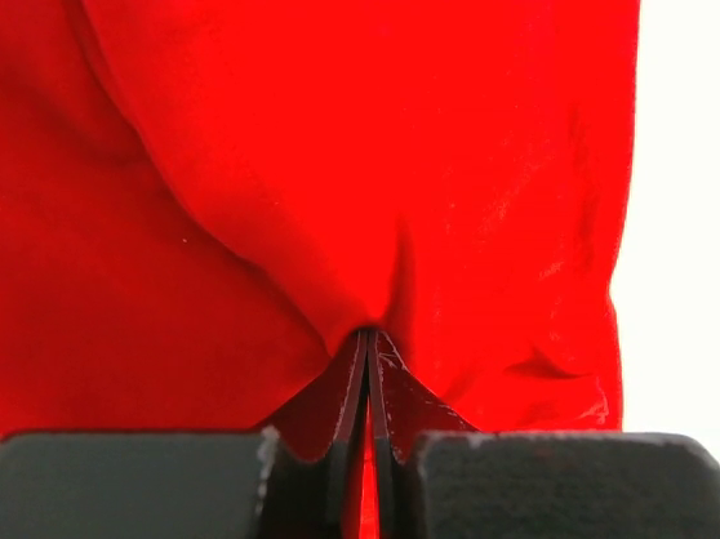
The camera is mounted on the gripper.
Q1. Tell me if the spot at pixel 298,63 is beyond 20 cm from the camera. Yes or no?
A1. No.

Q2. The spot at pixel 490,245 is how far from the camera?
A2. 14.2 cm.

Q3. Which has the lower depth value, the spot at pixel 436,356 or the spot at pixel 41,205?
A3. The spot at pixel 41,205.

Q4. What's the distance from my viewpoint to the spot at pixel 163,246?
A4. 13.2 cm.

